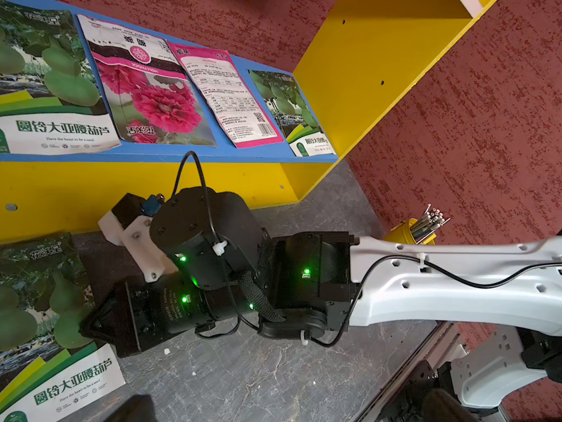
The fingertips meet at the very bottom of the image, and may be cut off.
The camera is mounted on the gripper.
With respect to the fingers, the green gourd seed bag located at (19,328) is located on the left.
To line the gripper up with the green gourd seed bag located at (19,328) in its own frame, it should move 27.4 cm left and 11.2 cm down.
